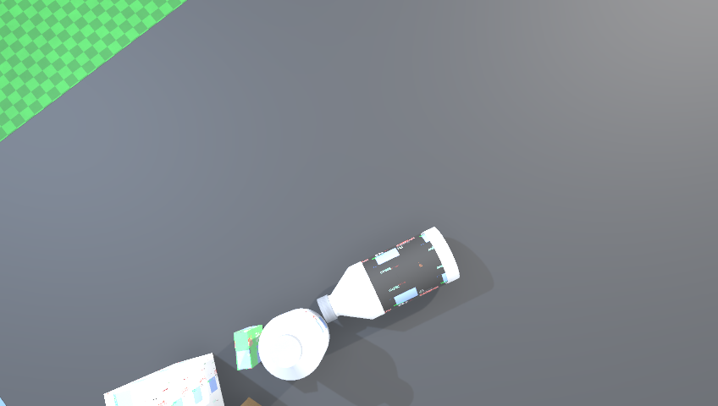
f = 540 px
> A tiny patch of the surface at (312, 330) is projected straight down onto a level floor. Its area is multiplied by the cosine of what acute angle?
55°
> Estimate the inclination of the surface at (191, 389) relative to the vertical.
0°
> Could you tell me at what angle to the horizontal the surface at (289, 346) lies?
0°
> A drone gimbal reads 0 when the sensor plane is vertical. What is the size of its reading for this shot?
81°
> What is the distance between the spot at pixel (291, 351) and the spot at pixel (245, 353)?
8.1 centimeters
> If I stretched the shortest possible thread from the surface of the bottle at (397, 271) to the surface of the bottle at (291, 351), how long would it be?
0.4 centimeters
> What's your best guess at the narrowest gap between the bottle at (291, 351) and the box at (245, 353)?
1.2 centimeters
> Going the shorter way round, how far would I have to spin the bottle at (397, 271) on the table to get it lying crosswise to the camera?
25°
